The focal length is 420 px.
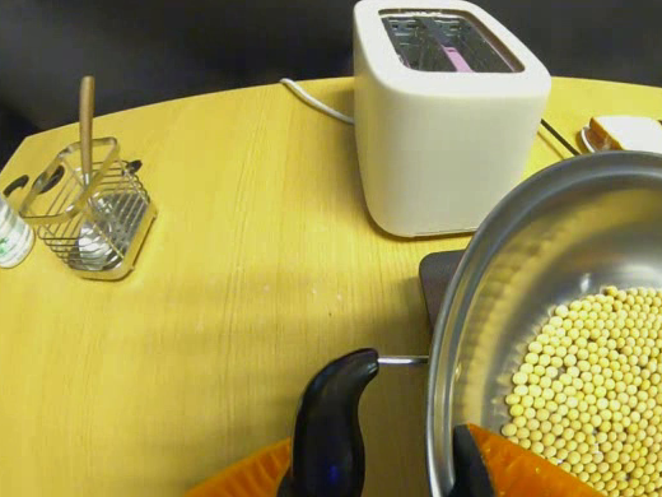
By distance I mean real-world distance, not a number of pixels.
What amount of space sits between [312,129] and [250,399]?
33.4 centimetres

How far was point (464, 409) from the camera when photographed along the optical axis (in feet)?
0.485

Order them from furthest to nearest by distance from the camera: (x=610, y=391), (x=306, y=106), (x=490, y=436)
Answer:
(x=306, y=106), (x=610, y=391), (x=490, y=436)

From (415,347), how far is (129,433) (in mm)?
237

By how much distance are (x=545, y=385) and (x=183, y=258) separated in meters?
0.313

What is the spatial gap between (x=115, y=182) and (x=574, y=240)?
36.7 centimetres

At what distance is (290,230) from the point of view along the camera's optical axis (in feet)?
1.189

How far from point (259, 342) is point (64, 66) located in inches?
23.14

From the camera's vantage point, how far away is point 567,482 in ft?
0.279

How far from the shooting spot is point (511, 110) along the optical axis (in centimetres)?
22.2

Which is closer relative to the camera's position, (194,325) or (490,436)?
(490,436)

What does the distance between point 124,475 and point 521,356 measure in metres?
0.295

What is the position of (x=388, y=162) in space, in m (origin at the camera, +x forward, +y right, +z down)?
(0.269, 0.039, -0.067)

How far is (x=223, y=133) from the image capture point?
1.548ft

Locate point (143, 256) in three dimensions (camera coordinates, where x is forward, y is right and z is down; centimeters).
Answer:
(36.6, -18.3, 0.9)

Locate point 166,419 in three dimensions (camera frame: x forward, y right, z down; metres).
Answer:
(0.267, -0.129, 0.145)

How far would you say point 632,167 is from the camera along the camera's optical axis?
16.0cm

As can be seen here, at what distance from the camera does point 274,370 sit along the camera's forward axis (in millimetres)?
285

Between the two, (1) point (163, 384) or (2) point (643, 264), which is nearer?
(2) point (643, 264)

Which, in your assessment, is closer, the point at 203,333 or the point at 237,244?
the point at 203,333

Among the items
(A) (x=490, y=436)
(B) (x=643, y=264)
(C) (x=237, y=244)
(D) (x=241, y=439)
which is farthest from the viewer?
(C) (x=237, y=244)

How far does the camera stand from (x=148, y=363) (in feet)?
0.976

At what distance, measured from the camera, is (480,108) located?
0.722 feet
